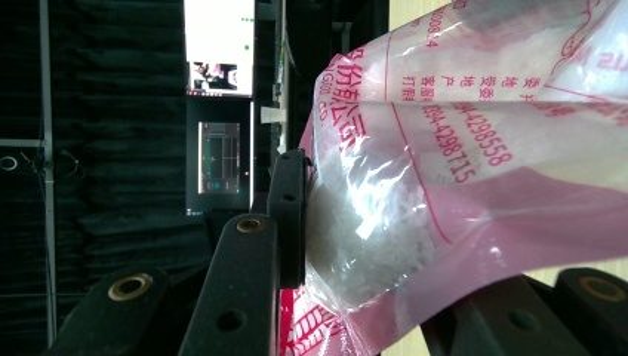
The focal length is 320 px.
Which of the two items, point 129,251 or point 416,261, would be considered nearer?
point 416,261

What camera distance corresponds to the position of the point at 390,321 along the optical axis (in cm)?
7.0

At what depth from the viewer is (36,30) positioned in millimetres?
2040

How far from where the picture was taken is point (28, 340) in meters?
2.193

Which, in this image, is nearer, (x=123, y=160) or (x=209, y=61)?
(x=209, y=61)

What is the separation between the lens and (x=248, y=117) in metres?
1.849

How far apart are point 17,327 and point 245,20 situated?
2543 mm

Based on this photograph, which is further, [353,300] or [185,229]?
[185,229]

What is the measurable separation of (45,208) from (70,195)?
19.5cm

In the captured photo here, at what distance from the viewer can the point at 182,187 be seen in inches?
85.48

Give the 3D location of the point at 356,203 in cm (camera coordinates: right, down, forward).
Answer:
(1.1, 0.6, 7.8)

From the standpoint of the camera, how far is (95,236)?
84.57 inches

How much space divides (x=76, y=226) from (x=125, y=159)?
56.1 centimetres

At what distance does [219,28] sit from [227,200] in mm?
981

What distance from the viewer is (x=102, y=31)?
2.084 m

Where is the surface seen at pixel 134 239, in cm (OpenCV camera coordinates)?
(-121.3, 42.3, 216.9)

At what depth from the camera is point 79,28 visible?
6.799 ft

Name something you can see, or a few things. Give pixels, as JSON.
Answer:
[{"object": "bag", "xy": [459, 171]}]
